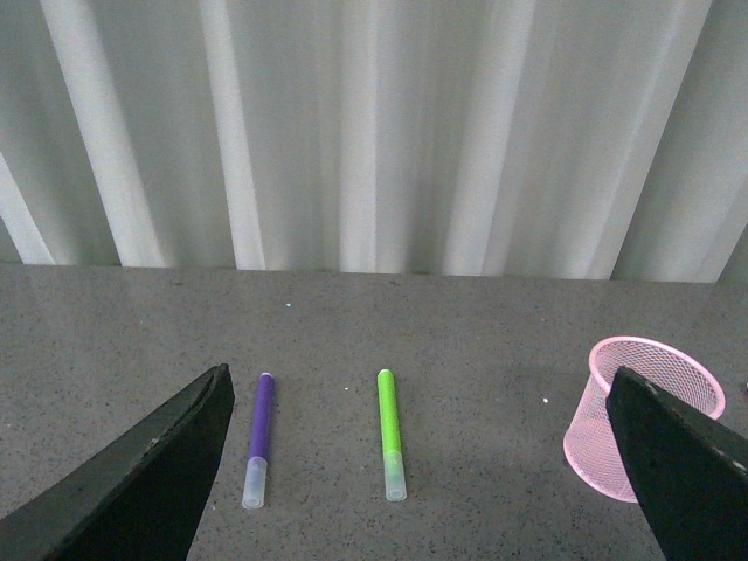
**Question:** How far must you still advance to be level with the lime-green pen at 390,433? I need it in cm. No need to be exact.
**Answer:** 21 cm

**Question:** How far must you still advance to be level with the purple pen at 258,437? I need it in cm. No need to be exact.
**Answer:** 20 cm

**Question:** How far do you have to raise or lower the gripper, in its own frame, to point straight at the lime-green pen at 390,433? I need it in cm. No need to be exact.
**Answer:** Down by 24 cm

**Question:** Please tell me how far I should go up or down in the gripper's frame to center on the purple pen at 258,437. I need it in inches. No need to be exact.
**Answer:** Down by 9 in

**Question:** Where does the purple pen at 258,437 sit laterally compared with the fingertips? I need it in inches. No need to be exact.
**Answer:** Left by 4 in

